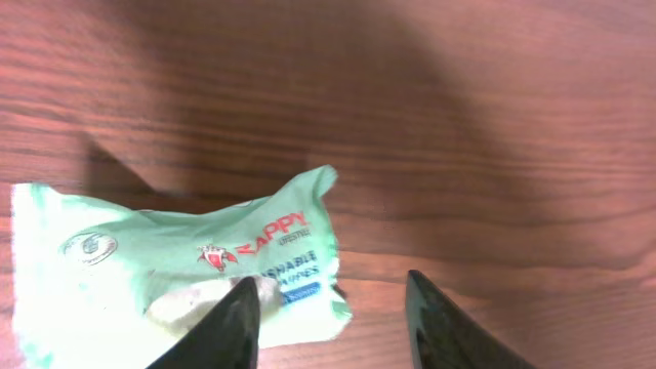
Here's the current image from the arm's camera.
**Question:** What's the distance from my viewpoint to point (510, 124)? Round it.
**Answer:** About 22 cm.

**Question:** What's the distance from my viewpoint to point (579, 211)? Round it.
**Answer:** About 24 cm.

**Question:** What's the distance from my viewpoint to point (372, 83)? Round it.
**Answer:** About 18 cm.

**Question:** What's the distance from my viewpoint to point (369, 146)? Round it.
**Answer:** About 18 cm.

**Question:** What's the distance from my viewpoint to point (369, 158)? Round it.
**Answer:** About 18 cm.

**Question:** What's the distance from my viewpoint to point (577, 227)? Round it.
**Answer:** About 23 cm.

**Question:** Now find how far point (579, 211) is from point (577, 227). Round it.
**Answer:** About 1 cm.

